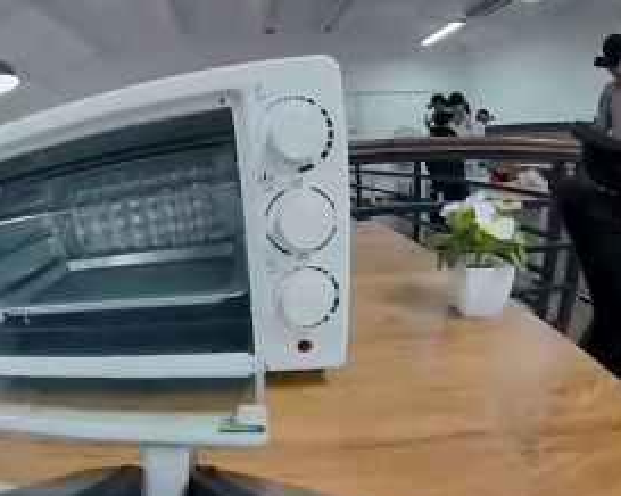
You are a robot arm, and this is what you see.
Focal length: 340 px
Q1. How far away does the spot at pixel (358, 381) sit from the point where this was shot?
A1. Around 332 millimetres.

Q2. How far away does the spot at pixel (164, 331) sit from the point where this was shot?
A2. Around 334 millimetres.

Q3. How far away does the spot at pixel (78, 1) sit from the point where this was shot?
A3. Around 3066 millimetres.

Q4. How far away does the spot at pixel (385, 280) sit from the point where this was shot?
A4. Around 602 millimetres.

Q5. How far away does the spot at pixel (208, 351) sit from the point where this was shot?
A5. Around 312 millimetres.

